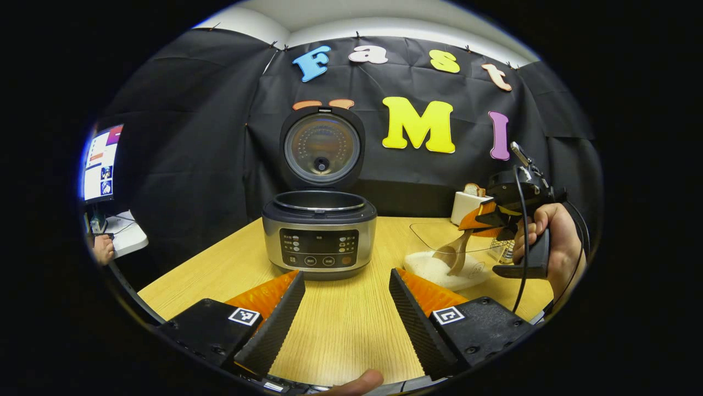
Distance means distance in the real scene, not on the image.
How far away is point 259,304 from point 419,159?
2.411 ft

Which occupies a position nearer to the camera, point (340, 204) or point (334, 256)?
point (334, 256)

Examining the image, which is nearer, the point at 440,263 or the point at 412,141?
the point at 440,263

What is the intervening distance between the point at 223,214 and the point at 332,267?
0.733 m

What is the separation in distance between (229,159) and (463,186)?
3.610ft

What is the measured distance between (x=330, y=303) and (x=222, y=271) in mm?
218

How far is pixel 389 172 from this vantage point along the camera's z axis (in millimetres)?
698

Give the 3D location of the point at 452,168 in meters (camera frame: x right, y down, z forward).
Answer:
(0.433, -0.151, 0.645)

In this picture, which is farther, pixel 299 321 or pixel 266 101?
pixel 266 101

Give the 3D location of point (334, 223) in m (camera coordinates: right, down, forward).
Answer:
(-0.023, 0.037, 0.233)

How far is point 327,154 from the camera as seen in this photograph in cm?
42.0

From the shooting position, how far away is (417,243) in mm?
270

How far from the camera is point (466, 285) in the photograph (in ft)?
0.699

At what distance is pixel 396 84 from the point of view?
24.55 inches

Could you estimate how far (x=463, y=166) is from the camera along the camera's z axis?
628 millimetres

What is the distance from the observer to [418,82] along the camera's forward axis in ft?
1.965

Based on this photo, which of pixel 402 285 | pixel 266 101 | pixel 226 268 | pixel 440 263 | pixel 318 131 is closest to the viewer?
pixel 402 285

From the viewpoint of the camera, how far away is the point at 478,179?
0.625m

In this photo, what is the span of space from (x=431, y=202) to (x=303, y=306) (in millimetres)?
690

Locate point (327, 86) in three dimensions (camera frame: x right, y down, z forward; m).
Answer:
(-0.120, -0.648, 0.695)

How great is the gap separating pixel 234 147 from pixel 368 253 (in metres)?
0.837

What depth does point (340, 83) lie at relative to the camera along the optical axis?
2.246 ft

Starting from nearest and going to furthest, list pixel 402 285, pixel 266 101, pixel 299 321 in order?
1. pixel 402 285
2. pixel 299 321
3. pixel 266 101
